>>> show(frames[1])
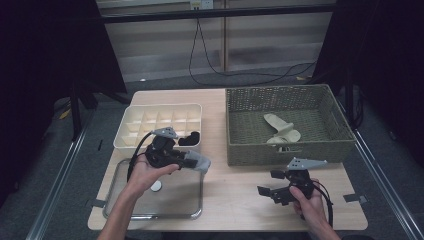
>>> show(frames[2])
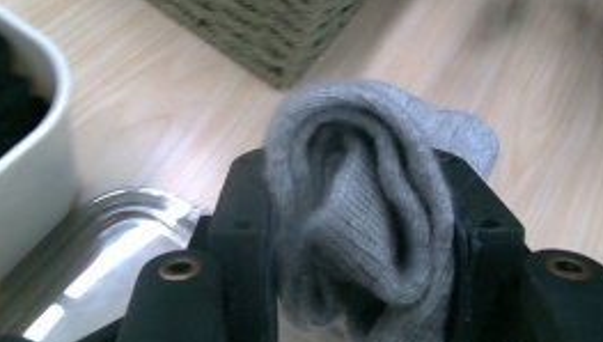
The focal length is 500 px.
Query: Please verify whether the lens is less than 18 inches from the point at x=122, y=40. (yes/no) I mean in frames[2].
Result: yes
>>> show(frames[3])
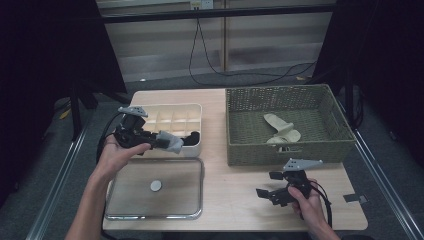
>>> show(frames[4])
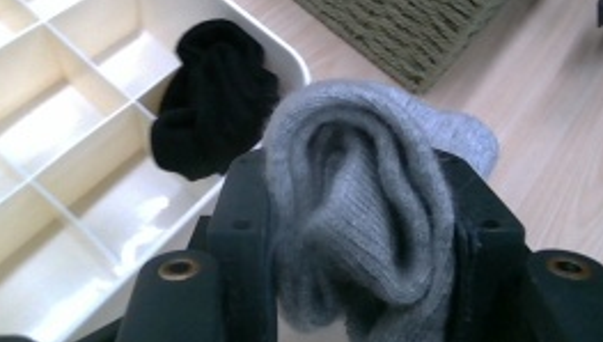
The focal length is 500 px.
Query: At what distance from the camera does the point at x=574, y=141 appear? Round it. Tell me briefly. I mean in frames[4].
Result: Its depth is about 14 inches.
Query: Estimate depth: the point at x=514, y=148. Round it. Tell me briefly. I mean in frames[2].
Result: That's 11 inches.
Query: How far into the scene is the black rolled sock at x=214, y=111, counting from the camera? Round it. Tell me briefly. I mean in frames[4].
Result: The depth is 8 inches.
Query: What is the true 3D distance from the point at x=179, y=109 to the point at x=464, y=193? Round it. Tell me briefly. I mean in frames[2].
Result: About 7 inches apart.
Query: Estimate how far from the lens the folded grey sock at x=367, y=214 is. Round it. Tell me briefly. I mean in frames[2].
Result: I'd estimate 3 inches.
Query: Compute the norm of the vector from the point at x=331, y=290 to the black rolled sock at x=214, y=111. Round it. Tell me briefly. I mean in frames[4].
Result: 5 inches
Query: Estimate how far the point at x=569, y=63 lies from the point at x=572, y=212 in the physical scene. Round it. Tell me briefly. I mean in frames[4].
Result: Roughly 5 inches.
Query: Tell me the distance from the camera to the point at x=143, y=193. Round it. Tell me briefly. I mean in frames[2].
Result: Depth: 9 inches.
